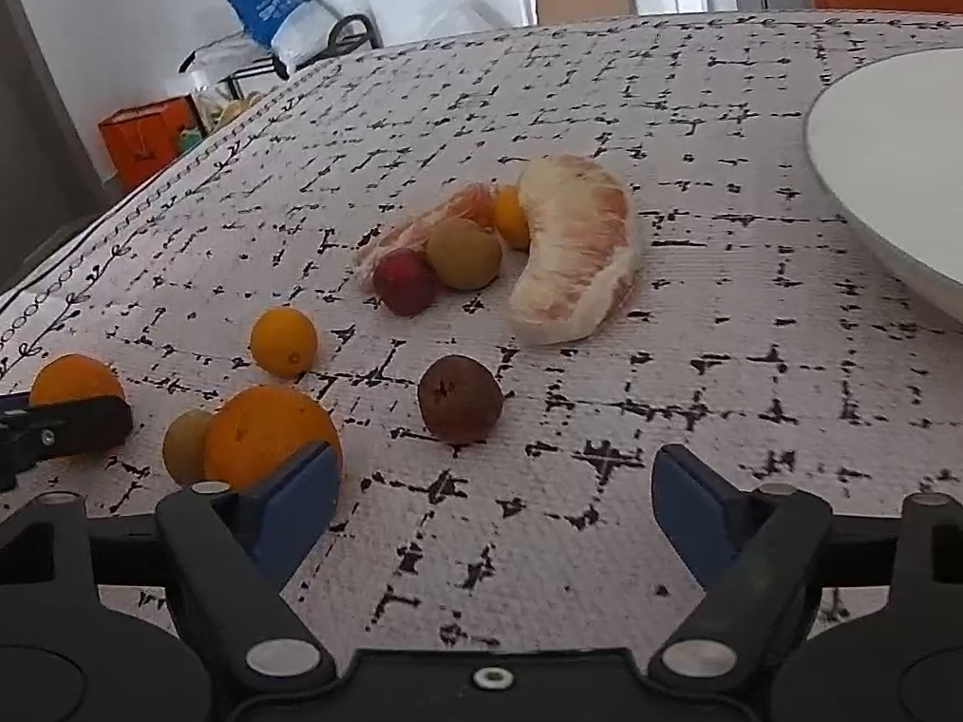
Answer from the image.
Input: If the photo is revealed on screen with a downward wipe, which of the pomelo wedge or the small yellow-green fruit @ (188, 443) shows up first?
(a) the pomelo wedge (b) the small yellow-green fruit
Output: (a)
Input: If this photo were rotated 90 degrees clockwise, would the small yellow-green fruit @ (188, 443) be above or below the pomelo wedge?
(a) below (b) above
Output: (b)
Input: Knock the small yellow-green fruit @ (188, 443) into the pomelo wedge: which way does the pomelo wedge go on camera, left or right?
(a) left (b) right
Output: (b)
